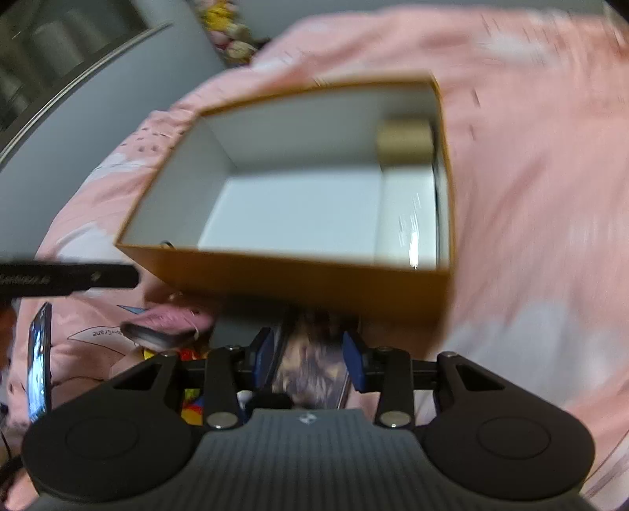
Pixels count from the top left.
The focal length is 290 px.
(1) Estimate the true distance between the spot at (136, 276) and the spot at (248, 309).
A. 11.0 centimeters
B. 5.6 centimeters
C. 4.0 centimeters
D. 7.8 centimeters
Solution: A
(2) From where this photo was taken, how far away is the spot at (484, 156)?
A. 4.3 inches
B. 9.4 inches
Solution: B
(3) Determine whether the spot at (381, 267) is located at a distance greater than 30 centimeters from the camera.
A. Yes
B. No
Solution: B
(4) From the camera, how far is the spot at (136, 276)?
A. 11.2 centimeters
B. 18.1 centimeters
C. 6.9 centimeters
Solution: B
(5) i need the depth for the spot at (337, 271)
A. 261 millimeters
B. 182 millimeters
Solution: B
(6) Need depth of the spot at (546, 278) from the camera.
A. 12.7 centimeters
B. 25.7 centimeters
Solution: A
